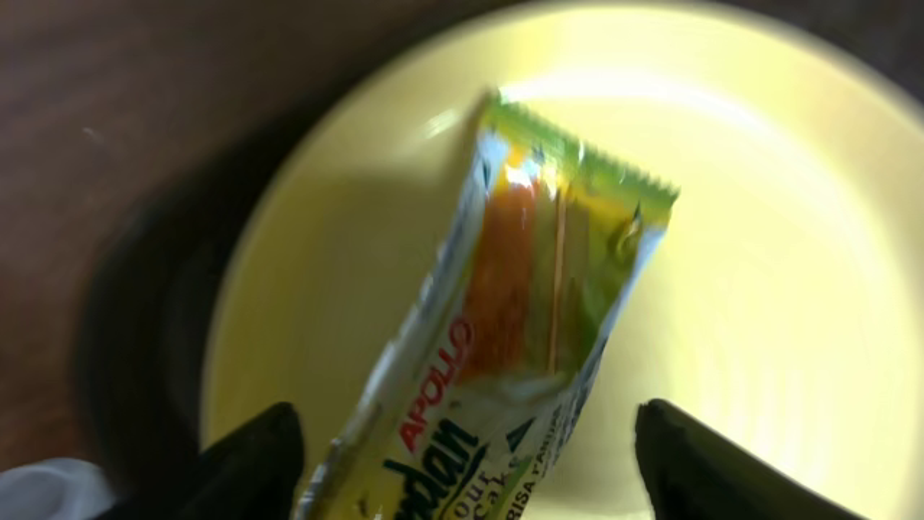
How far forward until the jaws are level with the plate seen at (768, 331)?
2.9 cm
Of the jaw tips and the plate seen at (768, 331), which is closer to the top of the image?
The plate seen at (768, 331)
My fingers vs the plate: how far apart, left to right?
Right by 7.9 cm
